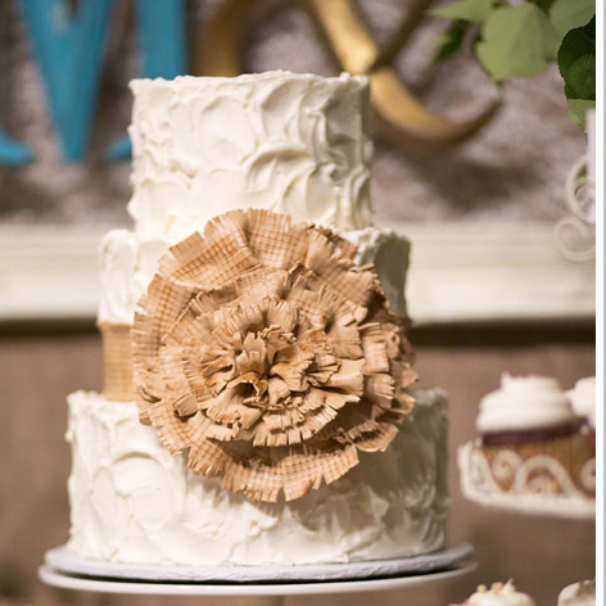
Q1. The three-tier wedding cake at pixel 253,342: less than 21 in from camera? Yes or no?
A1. no

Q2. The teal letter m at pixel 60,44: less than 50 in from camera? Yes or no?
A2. no

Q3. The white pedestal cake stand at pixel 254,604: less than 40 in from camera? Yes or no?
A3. no

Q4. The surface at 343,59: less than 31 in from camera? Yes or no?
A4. no

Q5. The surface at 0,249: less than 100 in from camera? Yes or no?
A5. yes

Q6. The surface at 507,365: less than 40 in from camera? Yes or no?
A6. no

